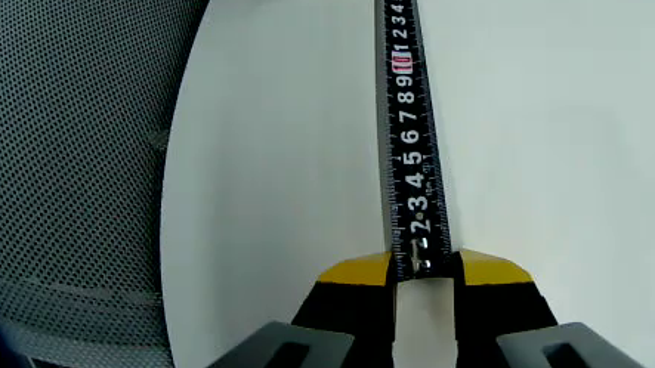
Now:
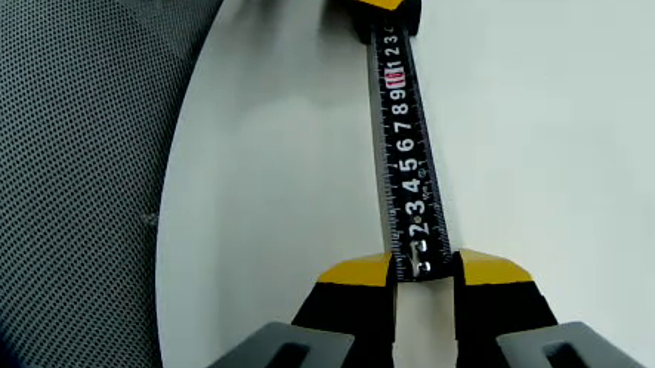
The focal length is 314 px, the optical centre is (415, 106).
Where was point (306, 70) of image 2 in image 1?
out of view
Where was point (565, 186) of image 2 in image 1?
[540, 52]
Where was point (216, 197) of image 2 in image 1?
[238, 65]
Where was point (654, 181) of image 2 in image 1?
[622, 63]
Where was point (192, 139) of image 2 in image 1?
[218, 27]
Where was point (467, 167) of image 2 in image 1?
[457, 31]
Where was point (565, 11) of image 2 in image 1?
out of view
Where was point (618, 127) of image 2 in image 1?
[588, 18]
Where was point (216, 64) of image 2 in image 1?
out of view
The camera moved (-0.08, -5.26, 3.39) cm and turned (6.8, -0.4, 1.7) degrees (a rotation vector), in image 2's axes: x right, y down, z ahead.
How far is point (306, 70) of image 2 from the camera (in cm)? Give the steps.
Match in image 1: out of view, so can't triangulate
Estimated depth ≈ 18.9 cm
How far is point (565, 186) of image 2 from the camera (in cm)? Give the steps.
Match in image 1: (540, 52)
Lens distortion: too large to triangulate
Estimated depth ≈ 13.8 cm
